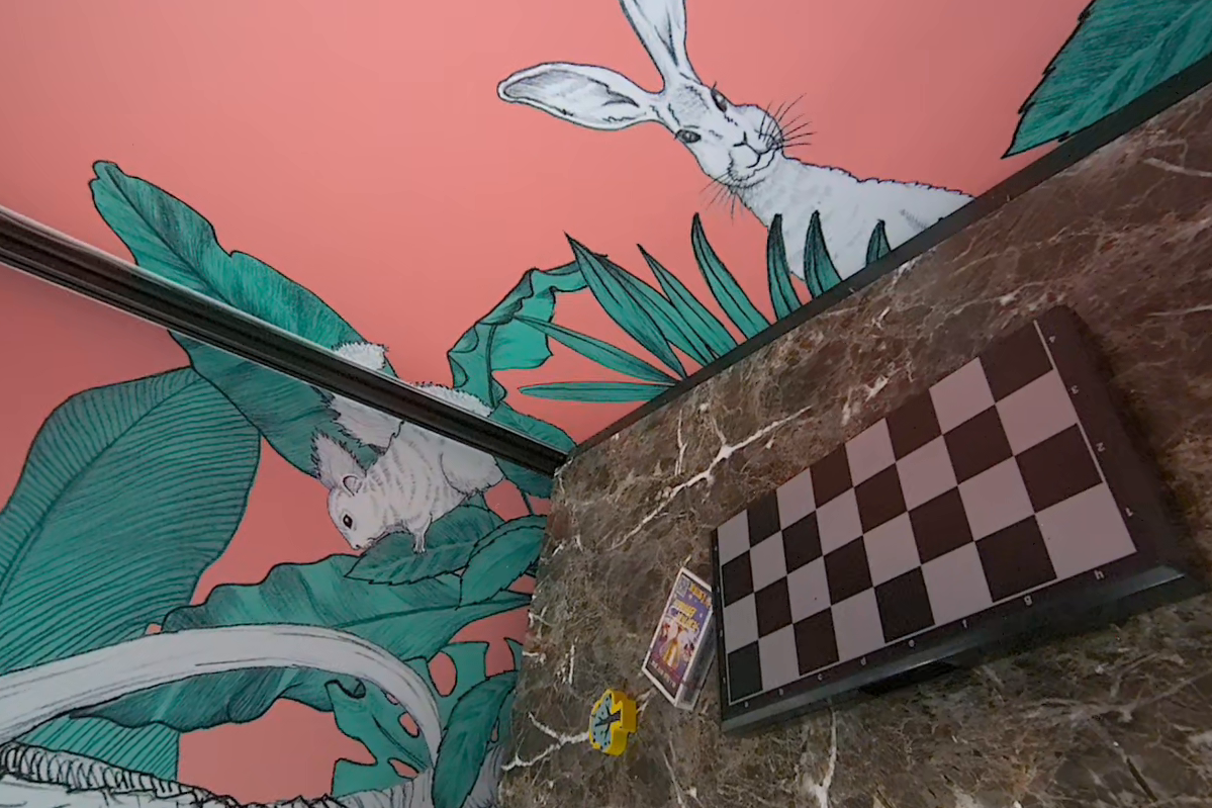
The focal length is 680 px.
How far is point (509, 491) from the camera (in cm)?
92.5
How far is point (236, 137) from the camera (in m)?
0.56
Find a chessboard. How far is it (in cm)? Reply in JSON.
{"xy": [985, 528], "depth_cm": 34.7}
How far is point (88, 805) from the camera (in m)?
0.60
